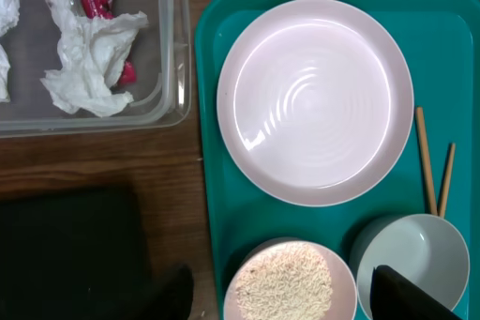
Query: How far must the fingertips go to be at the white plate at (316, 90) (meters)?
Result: 0.226 meters.
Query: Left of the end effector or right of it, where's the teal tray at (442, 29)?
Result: I'm going with right.
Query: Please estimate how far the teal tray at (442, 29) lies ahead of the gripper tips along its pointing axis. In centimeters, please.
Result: The teal tray at (442, 29) is 27.7 centimeters ahead.
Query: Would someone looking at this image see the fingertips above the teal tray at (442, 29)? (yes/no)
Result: No.
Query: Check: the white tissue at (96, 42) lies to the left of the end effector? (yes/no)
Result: Yes
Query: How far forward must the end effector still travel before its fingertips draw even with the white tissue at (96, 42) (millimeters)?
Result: About 156 millimeters along the axis.
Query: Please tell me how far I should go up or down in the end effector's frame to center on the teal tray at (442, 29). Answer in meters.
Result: In the tool frame, the vertical correction needed to align with the teal tray at (442, 29) is 0.065 meters up.
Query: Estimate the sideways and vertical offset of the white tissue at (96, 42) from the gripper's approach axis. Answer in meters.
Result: Move the gripper 0.130 meters to the left and 0.059 meters up.
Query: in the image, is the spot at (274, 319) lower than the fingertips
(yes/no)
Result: Yes.
